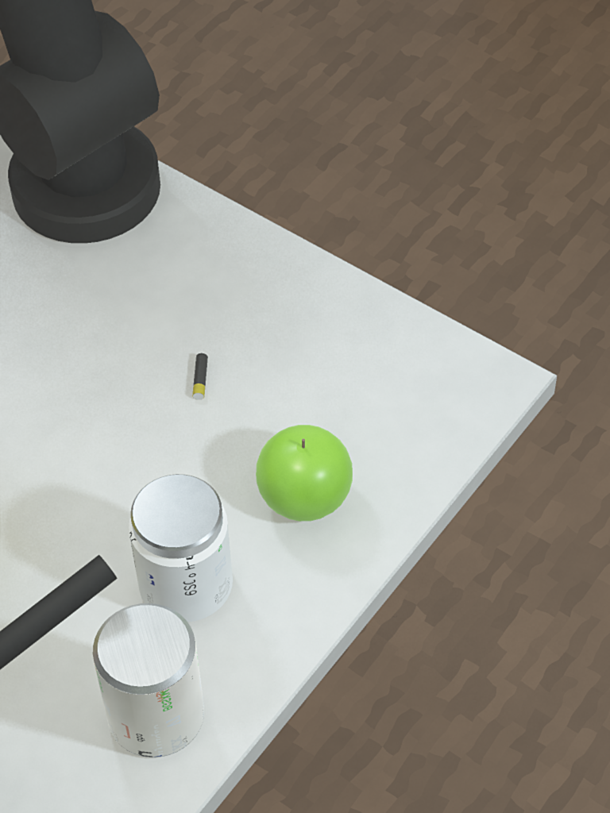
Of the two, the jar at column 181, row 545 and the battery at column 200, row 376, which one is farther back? the battery
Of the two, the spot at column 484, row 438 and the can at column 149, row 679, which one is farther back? the spot at column 484, row 438
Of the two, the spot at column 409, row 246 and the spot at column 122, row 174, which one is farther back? the spot at column 409, row 246
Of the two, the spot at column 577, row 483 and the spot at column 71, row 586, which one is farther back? the spot at column 577, row 483
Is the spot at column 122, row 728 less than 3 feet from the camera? no
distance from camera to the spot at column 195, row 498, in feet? approx. 4.5 feet
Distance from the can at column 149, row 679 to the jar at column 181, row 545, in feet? approx. 0.4 feet
